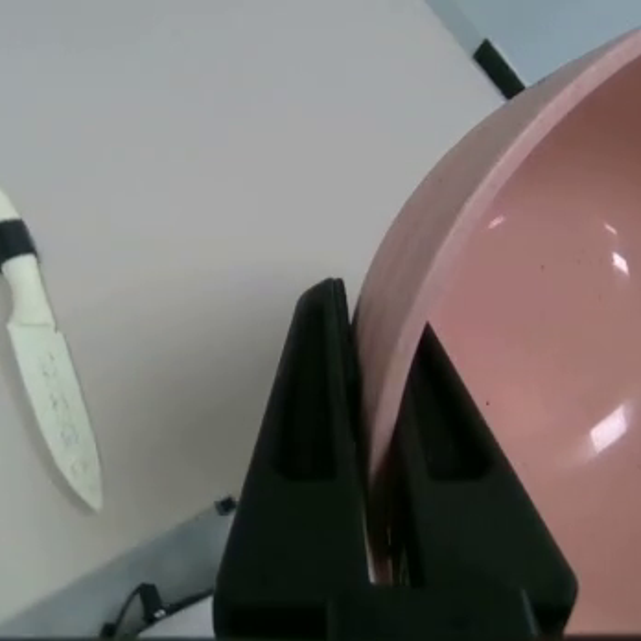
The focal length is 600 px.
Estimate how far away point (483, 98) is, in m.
0.693
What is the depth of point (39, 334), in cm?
33.6
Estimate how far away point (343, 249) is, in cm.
48.0
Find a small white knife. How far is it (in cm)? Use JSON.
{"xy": [41, 347], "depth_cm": 33.3}
